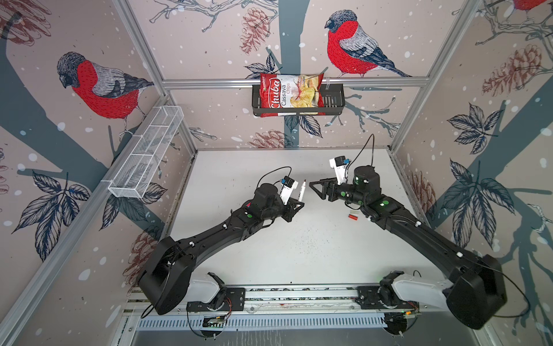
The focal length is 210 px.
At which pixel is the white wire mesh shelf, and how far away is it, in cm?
(153, 140), 83.7 cm
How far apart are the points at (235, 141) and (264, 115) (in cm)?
37.9
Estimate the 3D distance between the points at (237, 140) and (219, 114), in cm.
19.2
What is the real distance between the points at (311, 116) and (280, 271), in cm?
76.9
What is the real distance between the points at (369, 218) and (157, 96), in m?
1.008
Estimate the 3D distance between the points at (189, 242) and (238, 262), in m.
0.452
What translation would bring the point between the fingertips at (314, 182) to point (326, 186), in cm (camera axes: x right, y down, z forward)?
2.3, 0.6, -9.3
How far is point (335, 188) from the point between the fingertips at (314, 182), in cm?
10.7
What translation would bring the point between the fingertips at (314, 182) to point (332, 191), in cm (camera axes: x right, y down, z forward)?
4.1, 2.0, -10.3
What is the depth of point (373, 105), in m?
1.074
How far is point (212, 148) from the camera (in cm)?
127.2
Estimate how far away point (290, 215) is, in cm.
70.3
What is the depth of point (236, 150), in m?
1.279
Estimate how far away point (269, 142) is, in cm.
125.0
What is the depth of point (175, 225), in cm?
94.3
